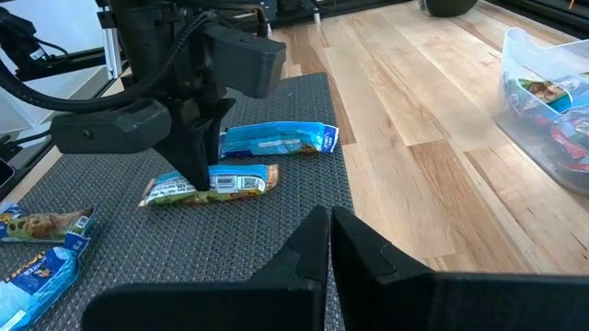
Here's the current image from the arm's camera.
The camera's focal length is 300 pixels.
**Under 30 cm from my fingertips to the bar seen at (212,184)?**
Yes

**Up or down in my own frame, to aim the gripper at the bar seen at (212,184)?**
Down

